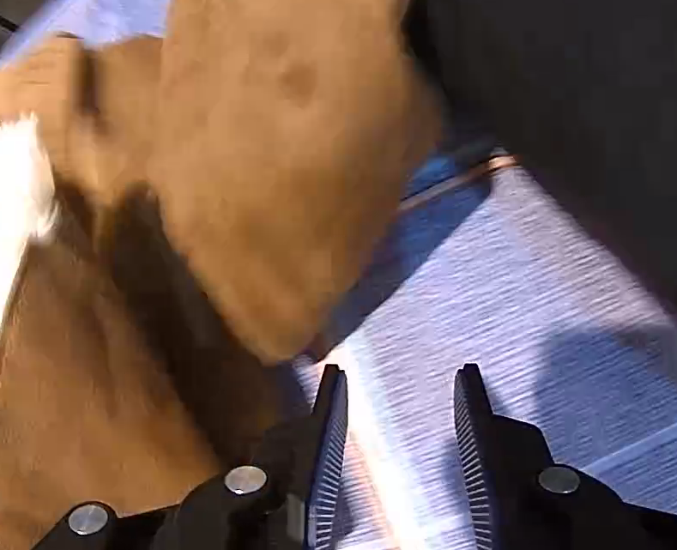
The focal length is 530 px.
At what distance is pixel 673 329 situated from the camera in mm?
183

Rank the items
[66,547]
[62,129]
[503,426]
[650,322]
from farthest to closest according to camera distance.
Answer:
[62,129], [650,322], [503,426], [66,547]

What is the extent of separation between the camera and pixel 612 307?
19.4 centimetres

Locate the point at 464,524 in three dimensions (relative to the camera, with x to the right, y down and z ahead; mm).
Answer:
(53, 112, 211)

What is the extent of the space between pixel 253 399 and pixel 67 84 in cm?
21.5

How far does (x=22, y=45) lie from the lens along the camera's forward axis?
374 millimetres

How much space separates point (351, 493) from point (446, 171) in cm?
15.7

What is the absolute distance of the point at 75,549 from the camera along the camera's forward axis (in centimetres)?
6.3

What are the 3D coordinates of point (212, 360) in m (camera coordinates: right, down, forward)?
(-0.061, 0.041, 0.246)

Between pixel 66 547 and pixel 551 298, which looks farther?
pixel 551 298

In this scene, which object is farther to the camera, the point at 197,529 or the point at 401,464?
the point at 401,464

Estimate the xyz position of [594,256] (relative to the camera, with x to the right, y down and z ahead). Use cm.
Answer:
(10.6, -0.7, 20.1)

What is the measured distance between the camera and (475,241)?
0.721 ft

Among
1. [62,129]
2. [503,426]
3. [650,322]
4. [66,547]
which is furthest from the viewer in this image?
[62,129]

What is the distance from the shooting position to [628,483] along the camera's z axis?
0.180 m

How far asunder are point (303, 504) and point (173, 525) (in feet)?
0.070

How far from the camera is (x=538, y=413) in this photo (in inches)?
7.87

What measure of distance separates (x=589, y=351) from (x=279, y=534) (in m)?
0.164

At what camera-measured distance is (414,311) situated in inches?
8.92

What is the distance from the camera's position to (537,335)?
204 millimetres

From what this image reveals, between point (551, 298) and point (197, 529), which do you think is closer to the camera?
point (197, 529)

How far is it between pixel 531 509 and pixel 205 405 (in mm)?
194

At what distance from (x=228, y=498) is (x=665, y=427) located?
181 mm
